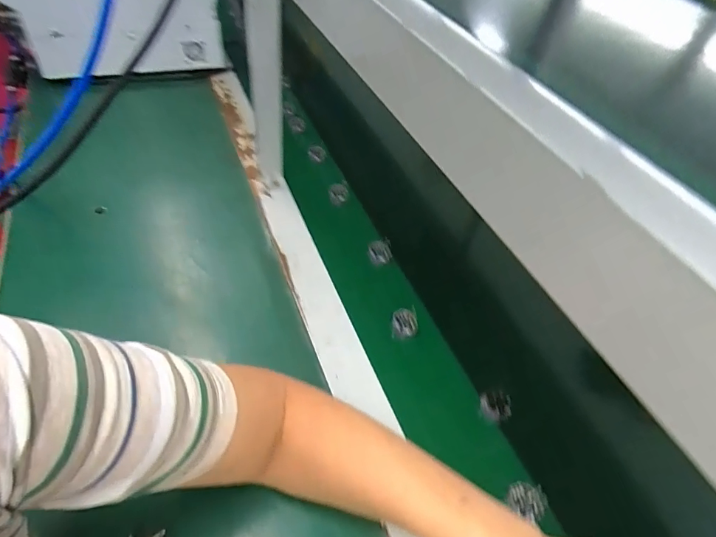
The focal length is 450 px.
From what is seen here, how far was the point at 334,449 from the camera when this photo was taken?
322 millimetres

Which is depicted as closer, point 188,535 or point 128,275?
point 188,535

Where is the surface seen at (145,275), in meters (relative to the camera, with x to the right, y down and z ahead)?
(-0.264, 0.009, 0.566)

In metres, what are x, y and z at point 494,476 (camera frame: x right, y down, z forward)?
(0.127, 0.195, 0.424)

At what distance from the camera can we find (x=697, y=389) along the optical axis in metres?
0.78

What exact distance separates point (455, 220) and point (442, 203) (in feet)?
0.18

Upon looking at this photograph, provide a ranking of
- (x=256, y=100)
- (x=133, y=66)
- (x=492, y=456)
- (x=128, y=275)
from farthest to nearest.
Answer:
(x=256, y=100) > (x=133, y=66) > (x=128, y=275) > (x=492, y=456)

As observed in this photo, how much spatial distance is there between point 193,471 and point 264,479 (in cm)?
8.4

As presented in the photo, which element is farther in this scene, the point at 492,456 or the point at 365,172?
the point at 365,172

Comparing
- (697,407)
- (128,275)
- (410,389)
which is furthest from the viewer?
(697,407)

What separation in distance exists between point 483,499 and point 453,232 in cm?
78.9

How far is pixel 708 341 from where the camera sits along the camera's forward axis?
742 millimetres

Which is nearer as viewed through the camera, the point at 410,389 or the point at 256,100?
the point at 410,389

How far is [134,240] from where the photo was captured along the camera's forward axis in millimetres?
589

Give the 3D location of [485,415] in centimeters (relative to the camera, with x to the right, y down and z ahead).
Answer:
(12.4, 14.3, 44.2)

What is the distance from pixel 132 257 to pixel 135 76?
0.47 meters

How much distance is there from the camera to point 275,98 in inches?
39.49

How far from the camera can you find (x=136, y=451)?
25.4 centimetres

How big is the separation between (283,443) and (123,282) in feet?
1.14

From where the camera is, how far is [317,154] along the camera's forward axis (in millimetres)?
722

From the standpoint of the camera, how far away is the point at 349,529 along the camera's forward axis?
39.3 cm

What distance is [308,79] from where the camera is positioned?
0.81 m

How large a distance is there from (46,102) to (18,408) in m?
0.87
